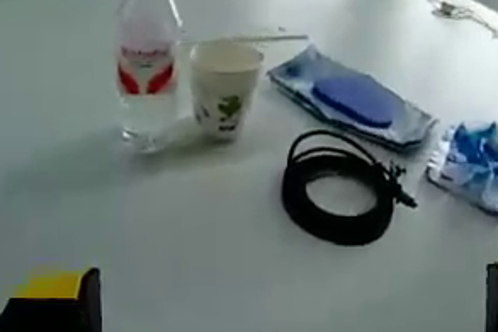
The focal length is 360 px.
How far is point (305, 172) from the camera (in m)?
0.330
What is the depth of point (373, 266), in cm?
26.0
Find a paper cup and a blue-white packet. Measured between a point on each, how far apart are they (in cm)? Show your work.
Paper cup: at (216, 82), depth: about 31.2 cm
Blue-white packet: at (473, 166), depth: about 33.5 cm
Difference in the image plane: about 26.9 cm
Depth difference = 33.5 - 31.2 = 2.3 cm
Straight-line distance = sqrt(difference in the image plane^2 + depth difference^2) = sqrt(26.9^2 + 2.3^2) = 27.0 cm
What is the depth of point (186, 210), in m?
0.275
